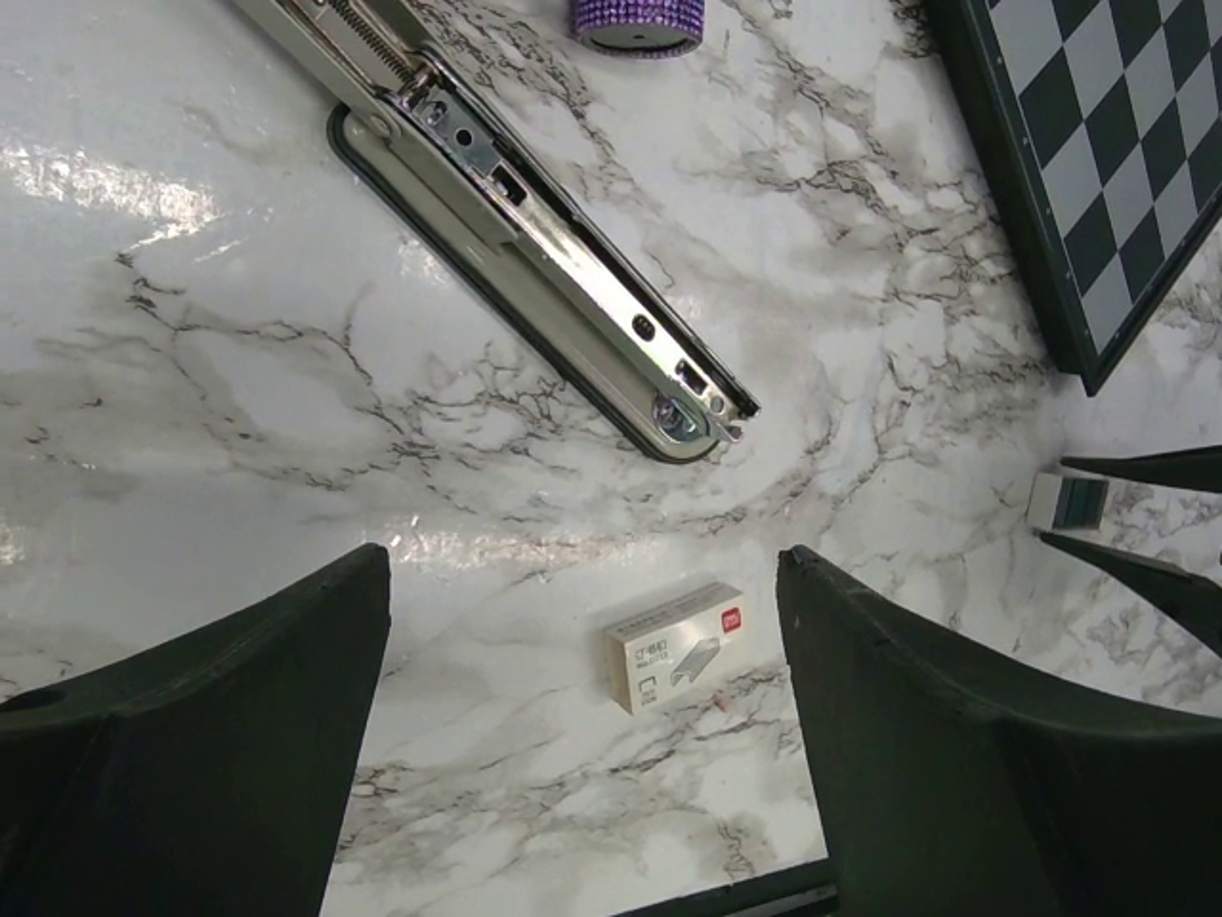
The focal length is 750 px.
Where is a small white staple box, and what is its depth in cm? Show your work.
Pixel: (669, 650)
Endpoints: (611, 675), (745, 619)
Span in pixels = sqrt((745 - 611)**2 + (675 - 619)**2) = 145 px
Physical span ~ 5.5 cm
Depth = focal length * physical span / span in pixels = 750 * 5.5 / 145 = 28.4 cm
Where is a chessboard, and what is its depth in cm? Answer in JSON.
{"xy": [1089, 96], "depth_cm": 32.3}
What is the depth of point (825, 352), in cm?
30.1
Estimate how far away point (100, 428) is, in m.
0.18
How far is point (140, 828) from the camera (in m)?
0.07
